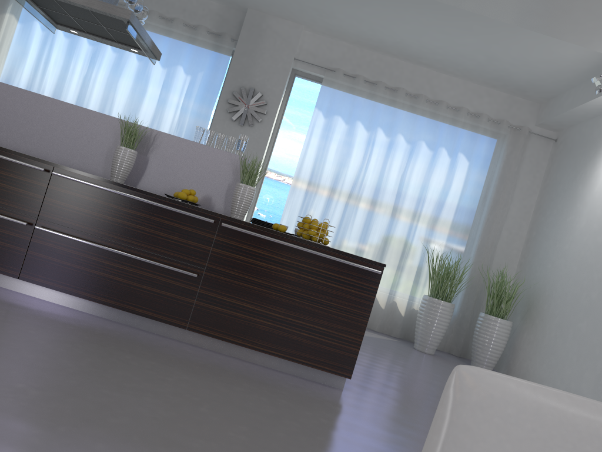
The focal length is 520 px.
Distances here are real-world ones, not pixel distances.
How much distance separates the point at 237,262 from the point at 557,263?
4.19 meters

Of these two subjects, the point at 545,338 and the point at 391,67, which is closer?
the point at 545,338

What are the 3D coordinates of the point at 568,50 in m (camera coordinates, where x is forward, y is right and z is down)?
(5.33, 2.74, -1.79)

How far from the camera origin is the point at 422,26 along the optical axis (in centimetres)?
578

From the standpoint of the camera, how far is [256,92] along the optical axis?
6.68 meters

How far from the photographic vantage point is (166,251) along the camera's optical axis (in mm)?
3292

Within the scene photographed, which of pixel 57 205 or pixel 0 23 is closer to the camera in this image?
pixel 57 205

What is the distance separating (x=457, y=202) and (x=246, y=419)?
5115mm

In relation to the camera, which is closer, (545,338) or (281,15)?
(545,338)

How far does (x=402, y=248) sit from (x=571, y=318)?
2128mm

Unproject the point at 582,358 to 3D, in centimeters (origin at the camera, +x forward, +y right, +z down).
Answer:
(493, 266, 125)

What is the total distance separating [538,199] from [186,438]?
6131 millimetres

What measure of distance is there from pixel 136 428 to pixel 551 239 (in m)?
5.60

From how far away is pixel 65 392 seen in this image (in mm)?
2050

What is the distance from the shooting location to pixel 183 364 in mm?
2864

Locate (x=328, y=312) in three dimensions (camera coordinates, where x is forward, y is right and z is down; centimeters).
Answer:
(331, 18, 55)

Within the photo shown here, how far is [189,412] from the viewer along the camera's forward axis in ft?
7.30

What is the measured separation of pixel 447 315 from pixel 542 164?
99.1 inches

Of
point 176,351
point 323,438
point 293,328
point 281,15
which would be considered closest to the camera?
point 323,438

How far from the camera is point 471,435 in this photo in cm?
26

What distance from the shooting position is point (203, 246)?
3.30 m

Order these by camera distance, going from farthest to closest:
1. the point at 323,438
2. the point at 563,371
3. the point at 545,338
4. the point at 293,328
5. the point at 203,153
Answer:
1. the point at 545,338
2. the point at 563,371
3. the point at 203,153
4. the point at 293,328
5. the point at 323,438

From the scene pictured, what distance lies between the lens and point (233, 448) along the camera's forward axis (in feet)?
6.59
